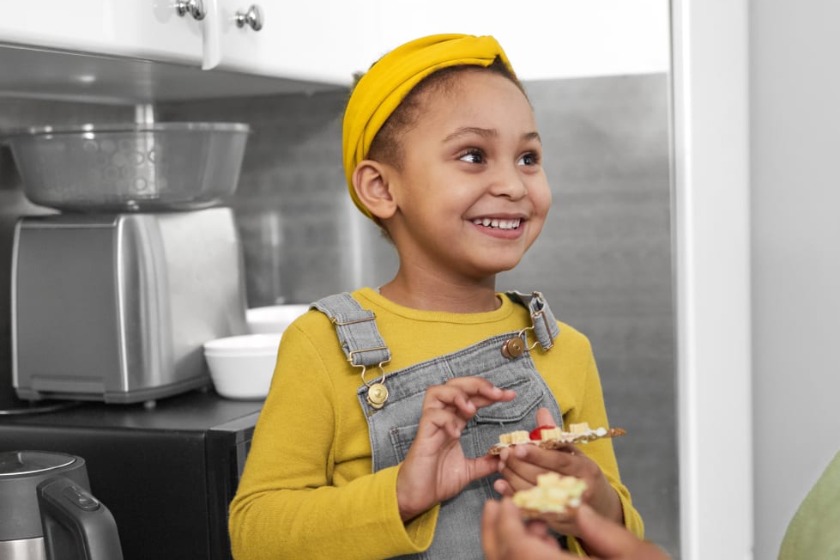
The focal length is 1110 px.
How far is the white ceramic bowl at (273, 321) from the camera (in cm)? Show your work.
Opposite edges: (246, 310), (309, 308)
Real size ≈ 9.3 cm
Apparent size = √((309 - 246)² + (310 - 308)²) = 63 px
Distance from the camera = focal length · real size / apparent size = 1110 · 9.3 / 63 = 163.9 cm
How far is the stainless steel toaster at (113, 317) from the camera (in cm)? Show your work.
Opposite edges: (10, 301), (245, 301)
Real size ≈ 29.0 cm
Apparent size = 245 - 10 = 235 px
Distance from the camera = focal length · real size / apparent size = 1110 · 29.0 / 235 = 137.0 cm
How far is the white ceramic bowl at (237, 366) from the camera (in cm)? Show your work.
Opposite edges: (203, 352), (277, 352)
Real size ≈ 9.2 cm
Apparent size = 277 - 203 = 74 px
Distance from the camera = focal length · real size / apparent size = 1110 · 9.2 / 74 = 138.0 cm
